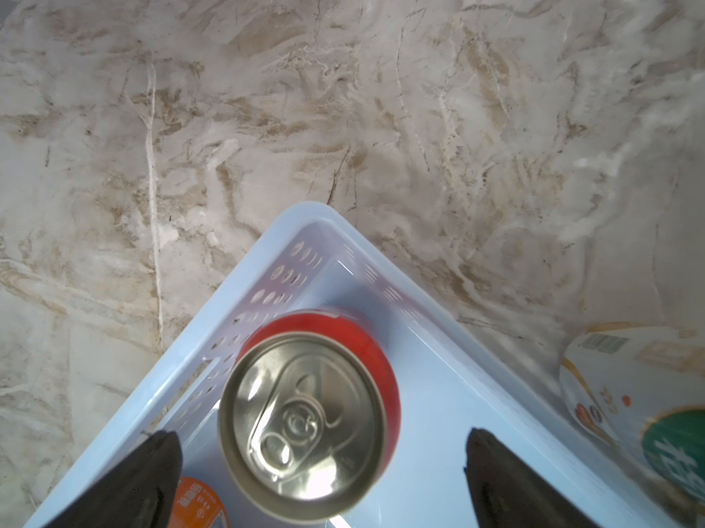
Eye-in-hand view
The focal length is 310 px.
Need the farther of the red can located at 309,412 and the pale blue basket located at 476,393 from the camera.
The pale blue basket is further away.
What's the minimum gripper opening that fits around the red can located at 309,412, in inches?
About 2.4 in.
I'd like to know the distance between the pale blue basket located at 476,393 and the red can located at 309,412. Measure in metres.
0.141 m
